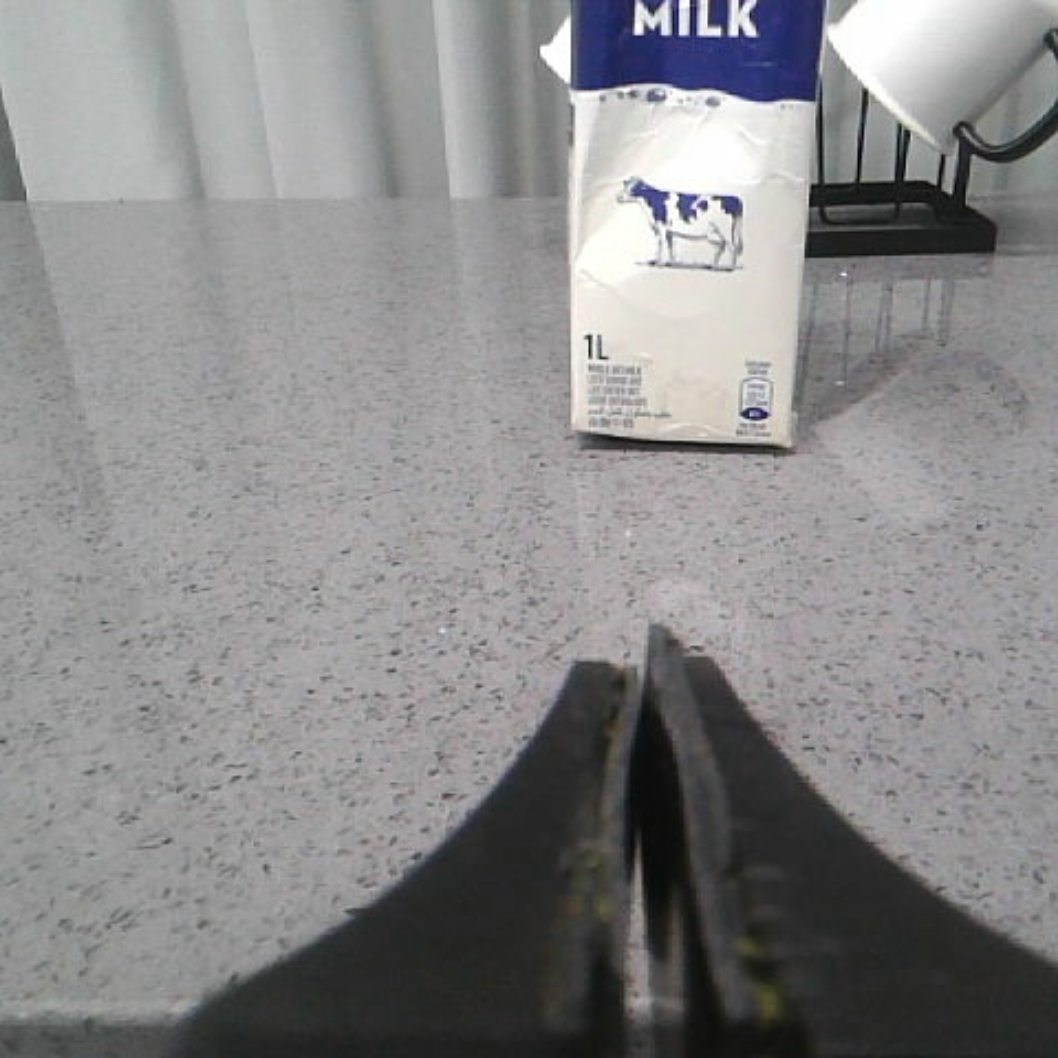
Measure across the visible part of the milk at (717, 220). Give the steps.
True span: about 7.1 cm
Edges: (571, 216), (805, 223)
Span in the image = sqrt((805 - 571)^2 + (223 - 216)^2) = 234 px
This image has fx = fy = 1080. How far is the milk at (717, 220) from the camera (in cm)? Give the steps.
Depth = focal length * true span / span in the image = 1080 * 7.1 / 234 = 32.8 cm
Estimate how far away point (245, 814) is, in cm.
21.3
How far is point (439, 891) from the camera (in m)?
0.070
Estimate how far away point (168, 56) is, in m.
0.721
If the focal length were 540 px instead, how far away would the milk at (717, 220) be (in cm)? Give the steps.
Depth = focal length * true span / span in the image = 540 * 7.1 / 234 = 16.4 cm
